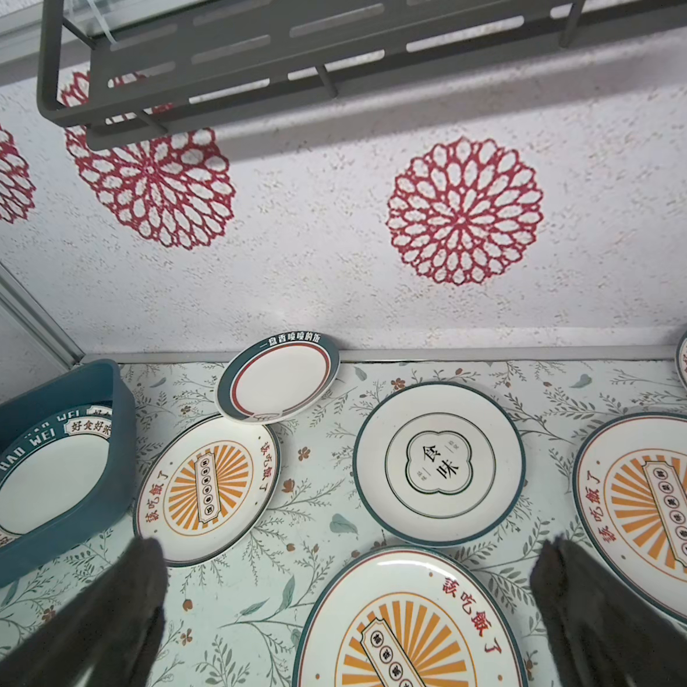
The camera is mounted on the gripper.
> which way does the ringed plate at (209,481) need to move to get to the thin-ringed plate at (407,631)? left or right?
right
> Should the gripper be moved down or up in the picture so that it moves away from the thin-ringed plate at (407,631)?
up
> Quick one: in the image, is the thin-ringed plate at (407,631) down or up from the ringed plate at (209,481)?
down
